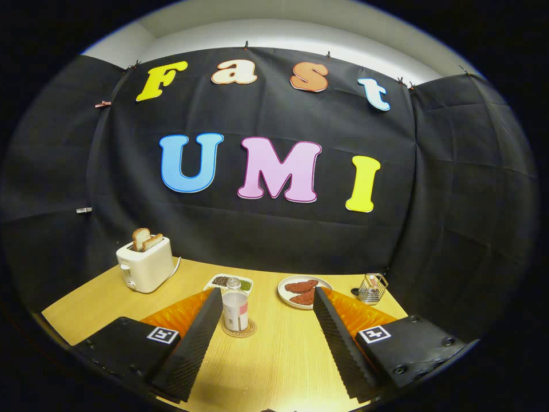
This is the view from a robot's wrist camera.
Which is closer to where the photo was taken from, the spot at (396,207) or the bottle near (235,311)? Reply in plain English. The closer one is the bottle near (235,311).
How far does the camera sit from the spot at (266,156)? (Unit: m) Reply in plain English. The camera is 0.783 m from the spot at (266,156).
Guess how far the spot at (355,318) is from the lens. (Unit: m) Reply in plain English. Close to 0.084 m.
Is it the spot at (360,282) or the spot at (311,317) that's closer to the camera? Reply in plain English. The spot at (311,317), I think.
